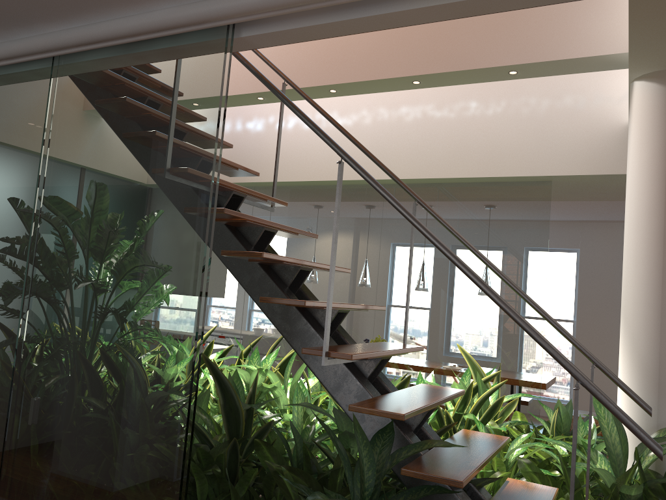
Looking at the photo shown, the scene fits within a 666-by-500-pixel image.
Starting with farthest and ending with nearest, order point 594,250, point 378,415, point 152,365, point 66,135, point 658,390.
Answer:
point 594,250 > point 658,390 > point 66,135 > point 152,365 > point 378,415

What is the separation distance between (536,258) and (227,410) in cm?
235

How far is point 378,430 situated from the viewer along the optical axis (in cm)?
213

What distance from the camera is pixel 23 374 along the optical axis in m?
2.31

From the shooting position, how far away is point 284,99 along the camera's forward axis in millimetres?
2153

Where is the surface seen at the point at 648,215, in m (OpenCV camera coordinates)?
(1.48, -0.16, 2.71)

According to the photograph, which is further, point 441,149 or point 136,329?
point 441,149

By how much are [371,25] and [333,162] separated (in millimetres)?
2548

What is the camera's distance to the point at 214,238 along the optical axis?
258cm

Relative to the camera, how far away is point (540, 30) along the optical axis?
10.1 ft

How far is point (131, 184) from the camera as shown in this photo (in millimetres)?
2154

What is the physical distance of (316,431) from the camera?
2.89m

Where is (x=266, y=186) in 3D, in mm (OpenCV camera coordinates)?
(-565, -538, 4891)

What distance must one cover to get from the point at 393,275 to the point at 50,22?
277 cm

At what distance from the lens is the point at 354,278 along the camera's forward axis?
4.42 meters

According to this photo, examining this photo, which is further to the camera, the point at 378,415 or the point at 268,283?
the point at 268,283

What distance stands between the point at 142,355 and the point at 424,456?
104 cm

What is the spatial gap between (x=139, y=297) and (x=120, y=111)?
2.40 feet

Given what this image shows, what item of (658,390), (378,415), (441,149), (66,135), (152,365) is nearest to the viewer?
(378,415)

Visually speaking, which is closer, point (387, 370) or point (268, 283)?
point (268, 283)

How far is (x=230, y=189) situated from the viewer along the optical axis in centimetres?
264

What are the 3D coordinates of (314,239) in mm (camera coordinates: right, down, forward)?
(-149, -81, 4622)

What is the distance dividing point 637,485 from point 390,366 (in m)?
2.10
